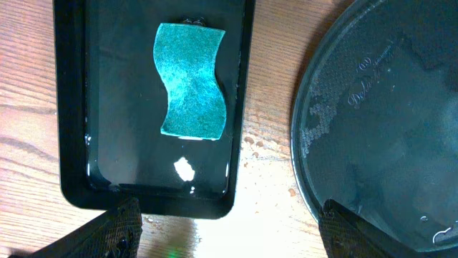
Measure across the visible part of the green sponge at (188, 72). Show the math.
True size ≈ 11.2 cm
Edge pixels: (188, 25), (190, 138)
Size in the image = √((190 − 188)² + (138 − 25)²) = 113 px
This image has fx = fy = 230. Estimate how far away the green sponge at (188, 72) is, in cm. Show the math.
Distance = focal length × true size ÷ size in the image = 230 × 11.2 ÷ 113 = 22.8 cm
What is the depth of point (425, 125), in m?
0.276
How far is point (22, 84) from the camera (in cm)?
26.5
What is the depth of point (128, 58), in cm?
25.8
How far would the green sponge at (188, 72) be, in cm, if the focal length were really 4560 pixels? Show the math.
Distance = focal length × true size ÷ size in the image = 4560 × 11.2 ÷ 113 = 452.0 cm
